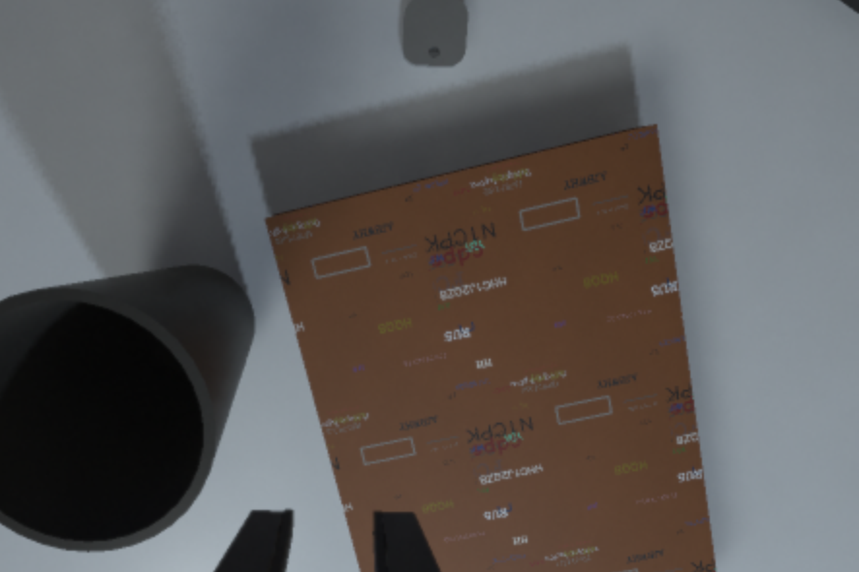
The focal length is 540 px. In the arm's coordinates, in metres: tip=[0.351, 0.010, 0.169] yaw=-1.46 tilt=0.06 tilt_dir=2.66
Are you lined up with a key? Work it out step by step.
Key: pixel (435, 10)
Going straight down, the gripper lands at: (352, 350)
Offset right in the image: about 0.027 m
Offset up in the image: about 0.124 m
Image right, in the arm's axes = (cos(yaw), sin(yaw)) = (cos(-1.46), sin(-1.46)) = (0.111, -0.994)
Image up, in the arm's axes = (-sin(yaw), cos(yaw)) = (0.994, 0.111)
Move = offset right * image right + offset up * image up = 0.027 * (0.111, -0.994) + 0.124 * (0.994, 0.111) = (0.126, -0.013) m
Target = tip + move = (0.351, 0.010) + (0.126, -0.013) = (0.477, -0.003) m
Distance to move = sqrt(0.126^2 + (-0.013)^2) = 0.127 m
Lined up (within 0.02 m)? 0.127 >= 0.02, so no
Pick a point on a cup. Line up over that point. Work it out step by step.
Cup: pixel (94, 404)
Going straight down, the gripper lands at: (352, 350)
Offset right in the image: about -0.086 m
Offset up in the image: about -0.013 m
Image right, in the arm's axes = (cos(yaw), sin(yaw)) = (cos(-1.46), sin(-1.46)) = (0.111, -0.994)
Image up, in the arm's axes = (-sin(yaw), cos(yaw)) = (0.994, 0.111)
Move = offset right * image right + offset up * image up = -0.086 * (0.111, -0.994) + (-0.013) * (0.994, 0.111) = (-0.022, 0.084) m
Target = tip + move = (0.351, 0.010) + (-0.022, 0.084) = (0.329, 0.094) m
Distance to move = sqrt((-0.022)^2 + 0.084^2) = 0.087 m
Lined up to begin with (within 0.02 m)? 0.087 >= 0.02, so no
